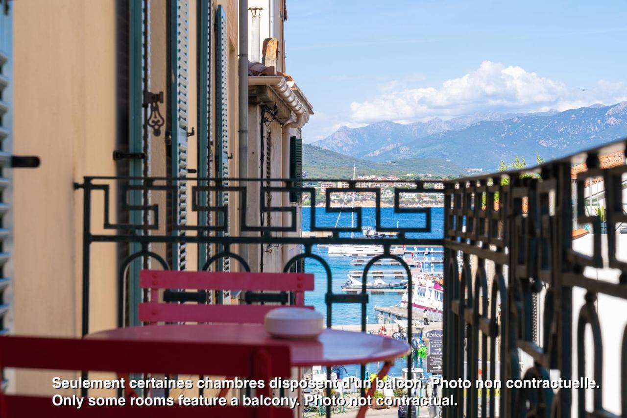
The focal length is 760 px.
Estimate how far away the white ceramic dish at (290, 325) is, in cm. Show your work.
Edge pixels: (263, 322), (324, 323)
Actual span ~ 18.3 cm
Span in pixels = sqrt((324 - 263)**2 + (323 - 322)**2) = 61 px
Depth = focal length * actual span / span in pixels = 760 * 18.3 / 61 = 228.0 cm
